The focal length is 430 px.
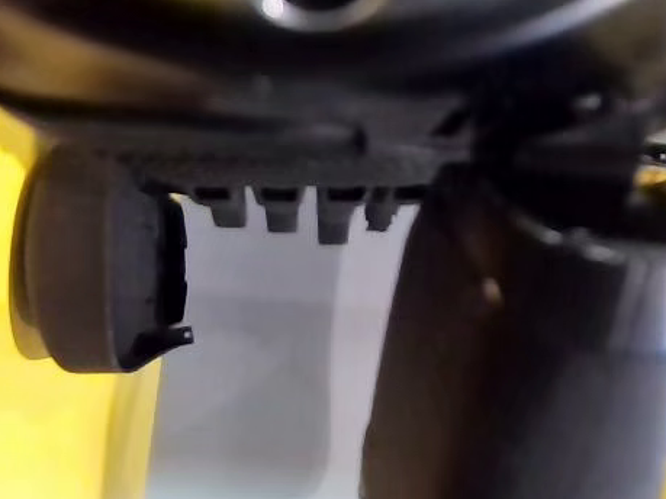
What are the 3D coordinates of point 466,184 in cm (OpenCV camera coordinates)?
(1.5, -0.7, 5.1)

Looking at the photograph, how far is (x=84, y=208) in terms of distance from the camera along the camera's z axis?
0.181m

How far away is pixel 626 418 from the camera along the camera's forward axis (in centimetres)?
4.3

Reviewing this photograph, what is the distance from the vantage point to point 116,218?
0.628 ft

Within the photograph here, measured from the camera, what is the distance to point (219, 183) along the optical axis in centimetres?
8.2

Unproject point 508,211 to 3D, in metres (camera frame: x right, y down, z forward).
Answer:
(0.017, -0.004, 0.045)

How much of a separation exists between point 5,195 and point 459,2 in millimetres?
204

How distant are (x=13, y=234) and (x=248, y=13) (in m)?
0.197

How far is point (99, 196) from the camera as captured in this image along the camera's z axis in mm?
183

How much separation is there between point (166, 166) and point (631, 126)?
6.2cm

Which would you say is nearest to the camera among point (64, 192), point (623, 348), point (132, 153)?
point (623, 348)

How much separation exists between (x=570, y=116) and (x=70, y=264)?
0.626 feet

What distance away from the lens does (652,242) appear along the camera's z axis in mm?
42

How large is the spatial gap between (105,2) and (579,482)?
0.067 meters

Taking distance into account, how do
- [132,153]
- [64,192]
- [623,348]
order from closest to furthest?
[623,348] < [132,153] < [64,192]

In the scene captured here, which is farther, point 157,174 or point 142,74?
point 157,174

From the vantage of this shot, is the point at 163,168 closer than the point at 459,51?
No

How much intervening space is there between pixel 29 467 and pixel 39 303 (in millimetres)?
103

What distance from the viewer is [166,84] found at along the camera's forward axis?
0.155ft

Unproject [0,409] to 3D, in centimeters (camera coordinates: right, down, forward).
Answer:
(-15.3, 7.3, 18.5)

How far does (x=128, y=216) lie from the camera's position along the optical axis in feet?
0.692

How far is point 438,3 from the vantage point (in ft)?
0.143

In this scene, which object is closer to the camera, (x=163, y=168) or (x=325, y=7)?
(x=325, y=7)
